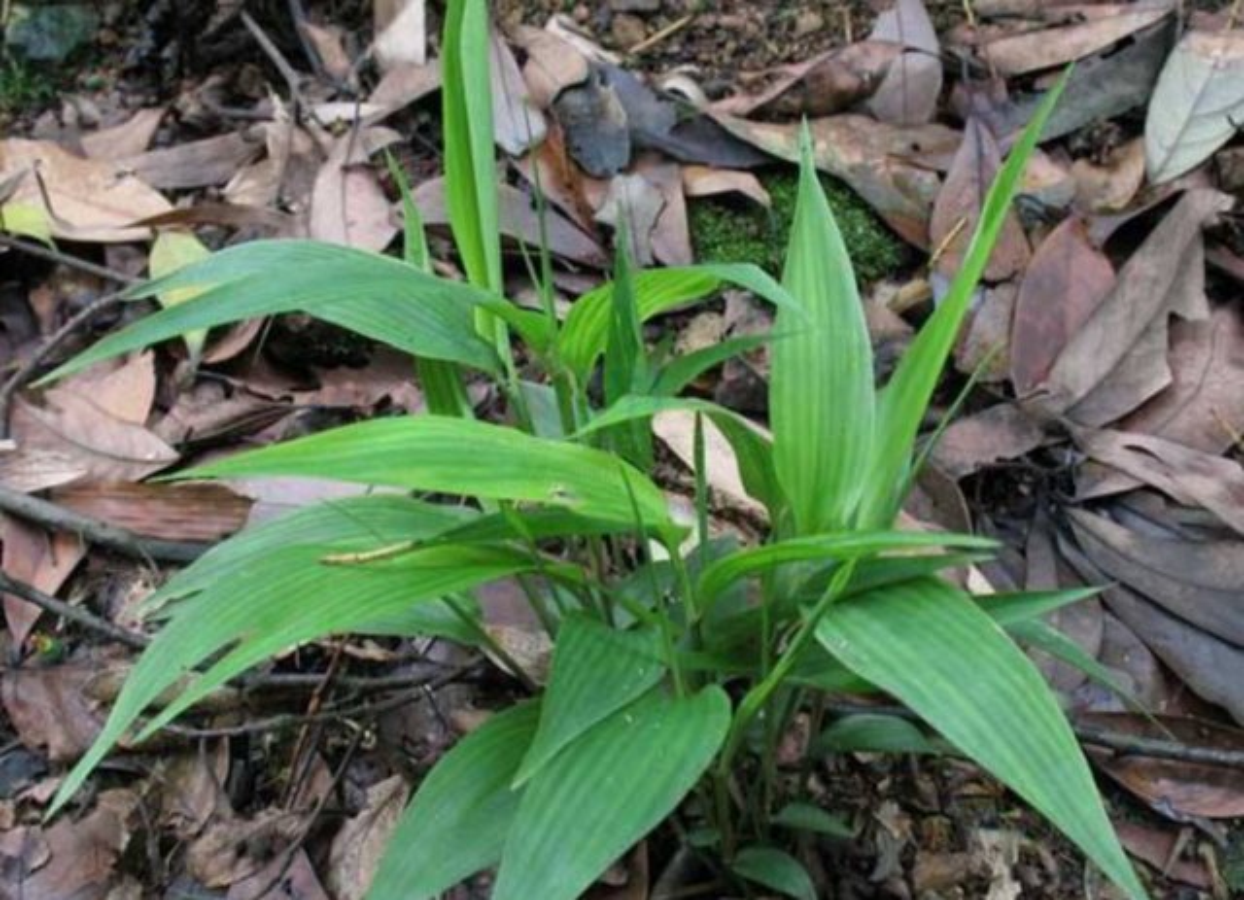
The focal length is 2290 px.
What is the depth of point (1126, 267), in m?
1.118
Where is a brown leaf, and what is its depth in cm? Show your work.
Pixel: (867, 162)
Endpoints: (722, 117), (937, 187)
Size in the image = sqrt((937 - 722)^2 + (187 - 117)^2) = 226 px
Actual size ≈ 11.8 cm
Depth = focal length * actual size / size in the image = 2290 * 11.8 / 226 = 119.6 cm
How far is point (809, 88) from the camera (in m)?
1.222
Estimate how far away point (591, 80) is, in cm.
122.0
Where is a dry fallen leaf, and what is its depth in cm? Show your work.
Pixel: (968, 210)
Endpoints: (968, 121), (986, 278)
Size in the image = sqrt((986 - 968)^2 + (278 - 121)^2) = 158 px
Actual size ≈ 8.0 cm
Depth = focal length * actual size / size in the image = 2290 * 8.0 / 158 = 115.9 cm
